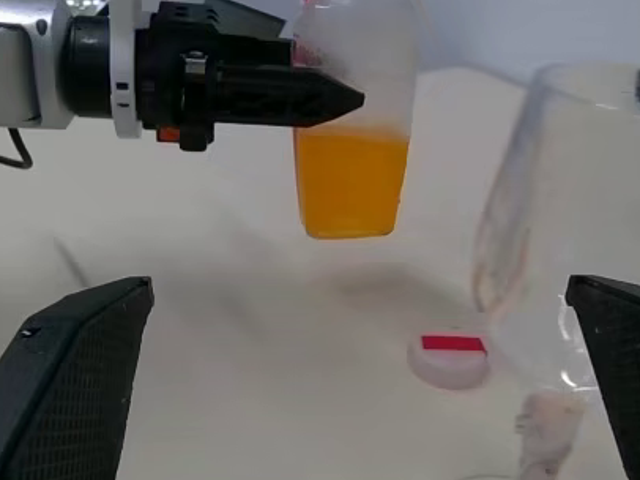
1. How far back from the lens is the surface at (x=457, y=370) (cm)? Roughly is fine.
Around 30 cm.
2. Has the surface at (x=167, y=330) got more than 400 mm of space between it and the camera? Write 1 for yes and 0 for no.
0
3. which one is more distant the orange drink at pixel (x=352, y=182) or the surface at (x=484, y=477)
The orange drink at pixel (x=352, y=182).
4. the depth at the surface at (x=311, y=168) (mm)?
Around 321 mm.
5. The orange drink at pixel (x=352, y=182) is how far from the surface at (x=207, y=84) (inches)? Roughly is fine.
Around 4 in.
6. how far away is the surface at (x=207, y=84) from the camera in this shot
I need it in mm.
Around 273 mm.
